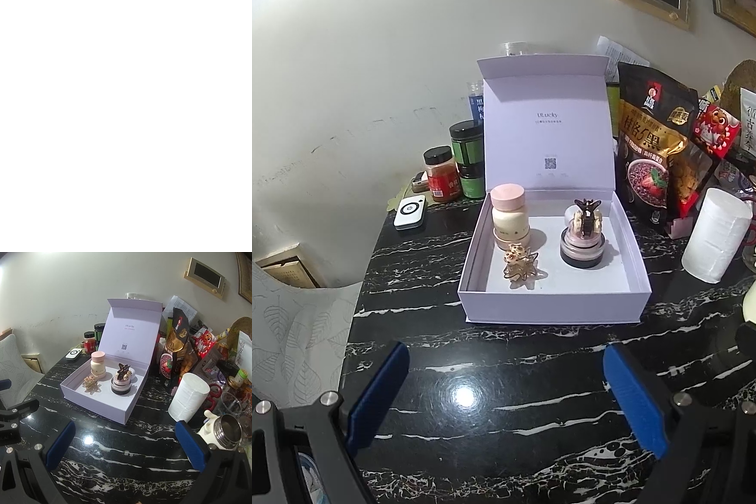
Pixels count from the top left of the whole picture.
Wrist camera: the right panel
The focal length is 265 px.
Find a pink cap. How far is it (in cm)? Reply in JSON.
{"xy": [508, 195], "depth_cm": 36.8}
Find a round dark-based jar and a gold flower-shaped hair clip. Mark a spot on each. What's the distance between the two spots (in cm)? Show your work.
Round dark-based jar: at (580, 252), depth ≈ 36.1 cm
Gold flower-shaped hair clip: at (519, 265), depth ≈ 35.2 cm
Gap in the image plane ≈ 8.9 cm
Depth gap = 36.1 − 35.2 = 0.9 cm
Distance = √(gap in the image plane² + depth gap²) = √(8.9² + 0.9²) = 8.9 cm
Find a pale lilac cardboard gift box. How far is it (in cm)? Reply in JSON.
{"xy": [555, 302], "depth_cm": 29.0}
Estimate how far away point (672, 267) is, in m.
0.359
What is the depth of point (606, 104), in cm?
37.8
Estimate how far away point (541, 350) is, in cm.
29.8
